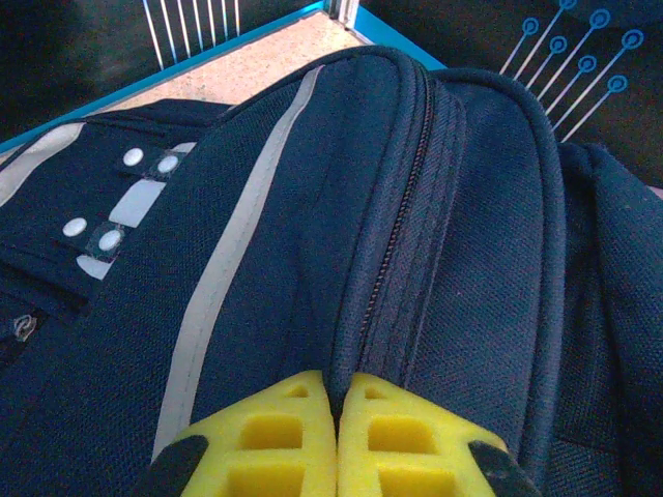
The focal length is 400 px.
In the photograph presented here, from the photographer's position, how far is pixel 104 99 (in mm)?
423

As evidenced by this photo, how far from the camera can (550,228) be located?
0.332 feet

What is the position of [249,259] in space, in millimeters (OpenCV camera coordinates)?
(-25, 3, 122)

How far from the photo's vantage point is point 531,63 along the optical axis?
469 mm

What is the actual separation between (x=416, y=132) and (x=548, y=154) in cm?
3.8

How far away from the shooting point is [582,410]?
0.12m

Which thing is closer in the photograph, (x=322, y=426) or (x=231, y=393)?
(x=322, y=426)

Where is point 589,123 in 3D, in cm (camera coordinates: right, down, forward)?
(29.8, -14.3, 46.1)

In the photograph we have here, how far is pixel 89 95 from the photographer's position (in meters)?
0.41

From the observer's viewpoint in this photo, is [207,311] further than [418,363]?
Yes

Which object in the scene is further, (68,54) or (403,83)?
(68,54)

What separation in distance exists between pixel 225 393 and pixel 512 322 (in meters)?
0.08

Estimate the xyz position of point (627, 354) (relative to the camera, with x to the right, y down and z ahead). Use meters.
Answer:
(0.082, 0.030, 0.110)

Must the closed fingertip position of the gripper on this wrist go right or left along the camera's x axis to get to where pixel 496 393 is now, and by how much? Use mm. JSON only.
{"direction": "right", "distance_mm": 36}

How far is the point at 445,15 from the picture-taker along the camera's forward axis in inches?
20.01

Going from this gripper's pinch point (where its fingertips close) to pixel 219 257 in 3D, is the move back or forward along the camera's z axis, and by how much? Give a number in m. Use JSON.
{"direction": "forward", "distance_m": 0.033}

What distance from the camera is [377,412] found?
7.2 centimetres

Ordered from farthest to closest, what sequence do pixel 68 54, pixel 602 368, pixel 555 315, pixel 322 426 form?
1. pixel 68 54
2. pixel 602 368
3. pixel 555 315
4. pixel 322 426

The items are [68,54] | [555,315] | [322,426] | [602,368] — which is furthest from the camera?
[68,54]

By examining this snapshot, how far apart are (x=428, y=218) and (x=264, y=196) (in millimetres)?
54

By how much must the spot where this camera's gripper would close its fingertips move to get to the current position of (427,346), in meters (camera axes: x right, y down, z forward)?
(0.022, -0.011, 0.003)

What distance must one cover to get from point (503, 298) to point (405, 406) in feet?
0.13

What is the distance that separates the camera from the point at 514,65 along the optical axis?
48.5 cm

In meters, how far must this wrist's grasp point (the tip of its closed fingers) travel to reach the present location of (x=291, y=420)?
0.02

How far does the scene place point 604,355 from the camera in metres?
0.12

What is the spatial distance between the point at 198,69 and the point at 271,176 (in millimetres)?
398
